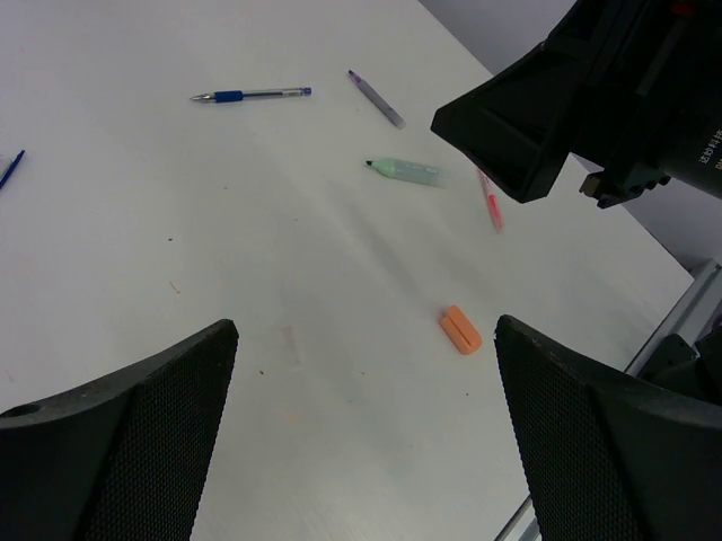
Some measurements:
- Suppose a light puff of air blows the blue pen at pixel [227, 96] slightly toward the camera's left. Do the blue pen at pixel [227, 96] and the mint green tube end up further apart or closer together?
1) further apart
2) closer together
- 1
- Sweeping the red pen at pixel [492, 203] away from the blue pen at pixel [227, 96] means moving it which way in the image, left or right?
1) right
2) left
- 1
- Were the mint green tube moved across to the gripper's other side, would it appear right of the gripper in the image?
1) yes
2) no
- 2
